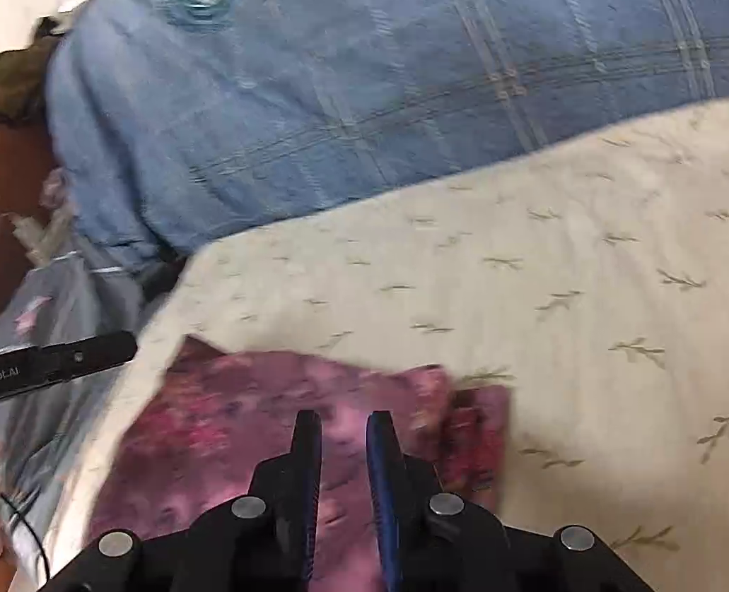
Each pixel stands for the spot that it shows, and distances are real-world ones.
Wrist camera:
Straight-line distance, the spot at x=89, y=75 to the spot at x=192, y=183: 0.26 metres.
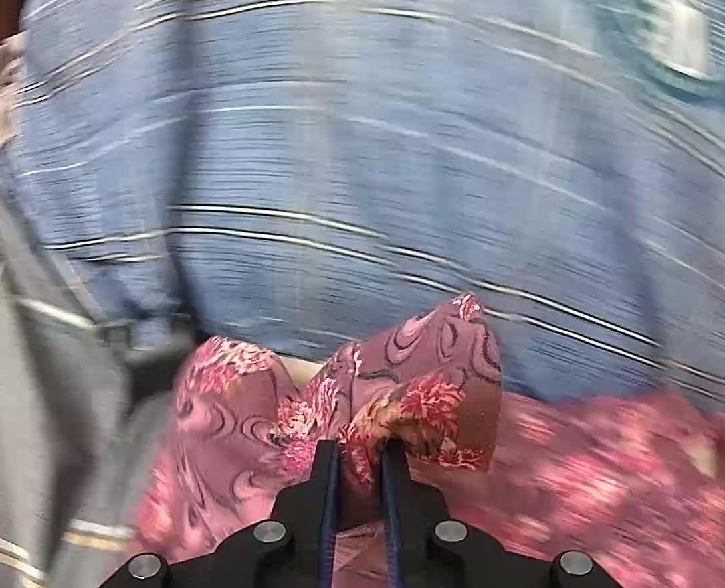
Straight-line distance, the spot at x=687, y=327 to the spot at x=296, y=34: 0.33 metres.
